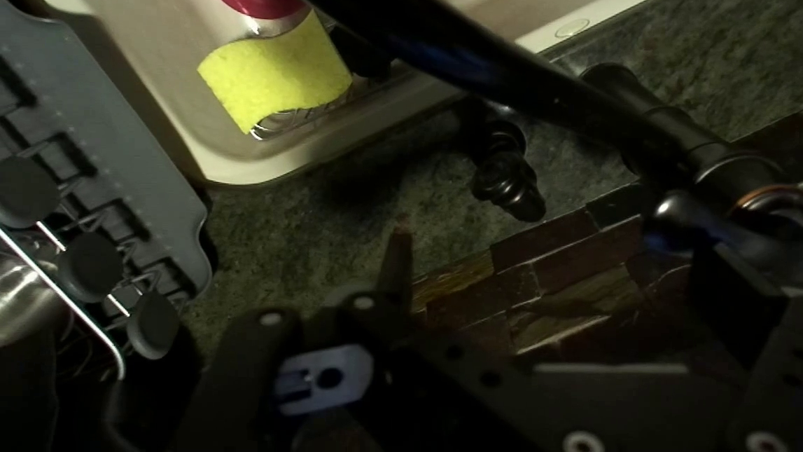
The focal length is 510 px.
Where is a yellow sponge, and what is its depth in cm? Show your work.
Position in the image: (278, 74)
Endpoints: (216, 96), (335, 51)
Apparent size = √((335 − 216)² + (96 − 51)²) = 127 px
Real size ≈ 11.4 cm
Depth = focal length × real size ÷ apparent size = 510 × 11.4 ÷ 127 = 45.8 cm
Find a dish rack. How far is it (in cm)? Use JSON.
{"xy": [73, 128], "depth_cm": 38.5}
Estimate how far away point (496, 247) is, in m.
0.49
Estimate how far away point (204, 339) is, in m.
0.52
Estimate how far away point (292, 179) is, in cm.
45.3
